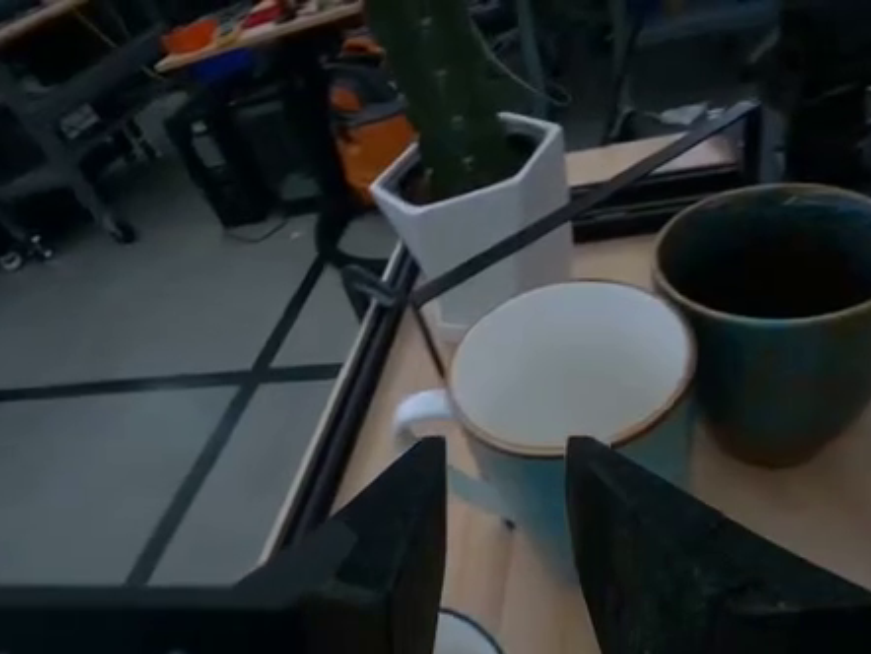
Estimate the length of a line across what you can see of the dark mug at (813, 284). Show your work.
True size ≈ 12.4 cm
Edge pixels: (813, 186), (813, 456)
Size in the image = 456 − 186 = 270 px
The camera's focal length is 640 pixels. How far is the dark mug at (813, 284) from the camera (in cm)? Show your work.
Distance from the camera = focal length × true size ÷ size in the image = 640 × 12.4 ÷ 270 = 29.4 cm
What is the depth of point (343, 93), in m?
2.34
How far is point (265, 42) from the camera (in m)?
2.44
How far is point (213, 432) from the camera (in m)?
1.88
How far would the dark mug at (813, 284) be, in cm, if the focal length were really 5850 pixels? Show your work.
Distance from the camera = focal length × true size ÷ size in the image = 5850 × 12.4 ÷ 270 = 268.7 cm
